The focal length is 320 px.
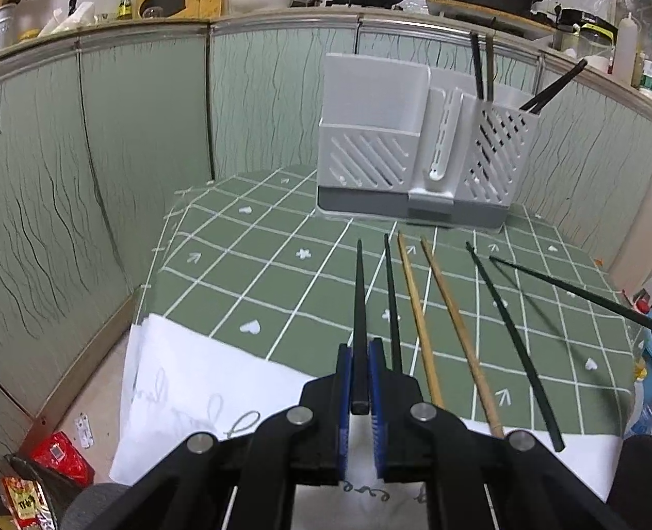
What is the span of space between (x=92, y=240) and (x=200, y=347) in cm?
60.1

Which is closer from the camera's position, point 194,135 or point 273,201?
point 273,201

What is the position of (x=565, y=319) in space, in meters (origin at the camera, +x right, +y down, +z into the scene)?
(0.234, 0.052, 0.244)

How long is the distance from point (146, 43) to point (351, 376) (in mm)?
850

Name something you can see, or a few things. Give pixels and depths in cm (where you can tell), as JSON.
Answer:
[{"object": "green checked tablecloth", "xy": [263, 290], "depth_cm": 26.4}, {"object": "black chopstick", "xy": [359, 305]}, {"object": "grey utensil holder", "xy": [419, 161], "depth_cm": 31.9}, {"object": "white printed cloth", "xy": [191, 388], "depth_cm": 18.6}]

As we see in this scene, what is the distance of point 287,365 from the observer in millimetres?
206

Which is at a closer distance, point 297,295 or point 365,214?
point 297,295

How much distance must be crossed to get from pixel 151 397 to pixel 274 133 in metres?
0.816

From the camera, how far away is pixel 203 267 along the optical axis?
0.284 metres

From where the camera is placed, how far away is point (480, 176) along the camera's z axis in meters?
0.320

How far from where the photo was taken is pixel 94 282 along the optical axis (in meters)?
0.615

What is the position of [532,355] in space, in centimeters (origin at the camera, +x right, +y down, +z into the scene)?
(16.8, 7.4, 21.3)

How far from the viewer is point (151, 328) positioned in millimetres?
225

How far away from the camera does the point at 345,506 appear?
13.3 centimetres

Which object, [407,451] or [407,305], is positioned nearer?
[407,451]

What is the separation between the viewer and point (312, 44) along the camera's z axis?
669 mm

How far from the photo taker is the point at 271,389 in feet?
0.624

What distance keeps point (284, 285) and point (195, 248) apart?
0.110 meters
